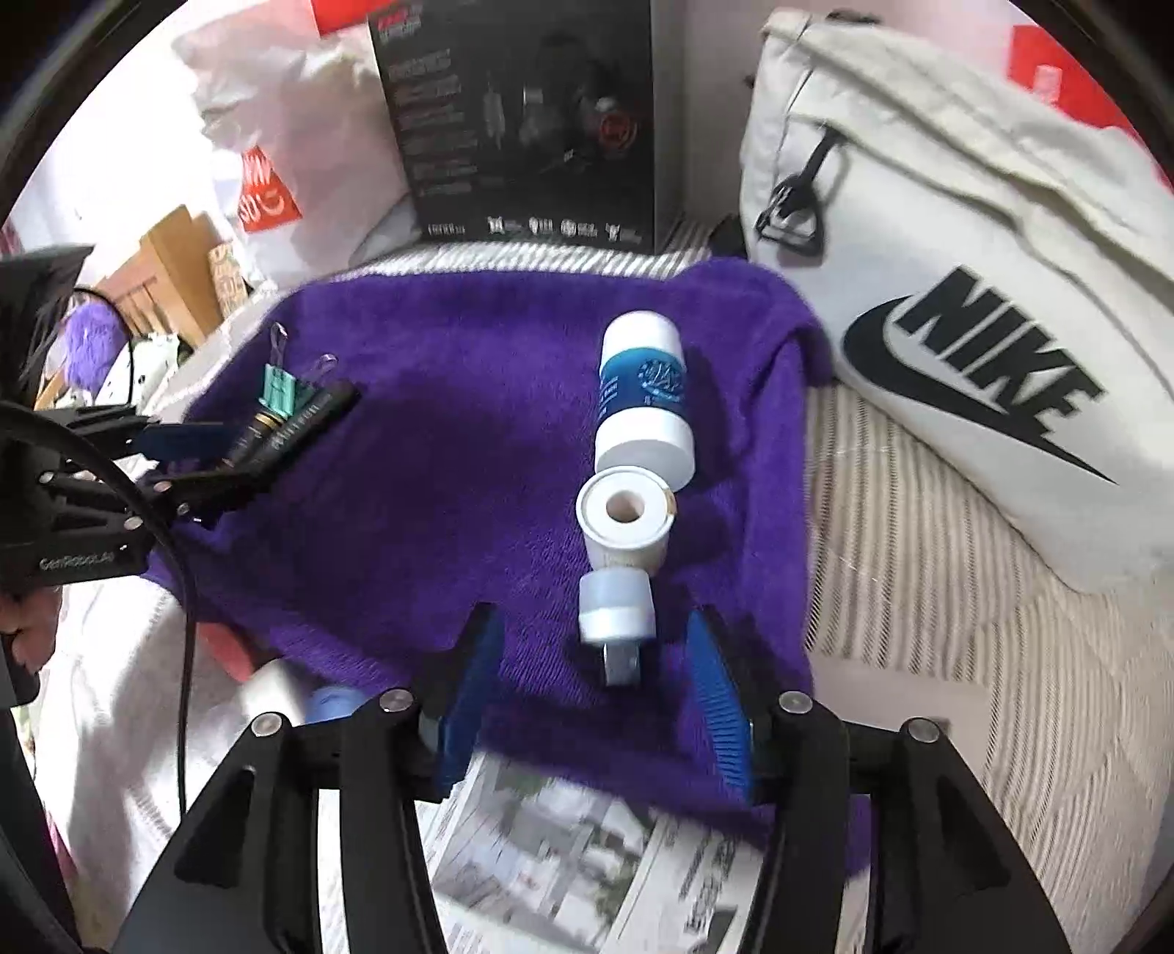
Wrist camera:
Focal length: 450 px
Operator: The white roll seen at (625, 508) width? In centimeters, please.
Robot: 3.0 centimeters.
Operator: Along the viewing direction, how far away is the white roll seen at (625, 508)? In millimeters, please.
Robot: 144 millimeters.
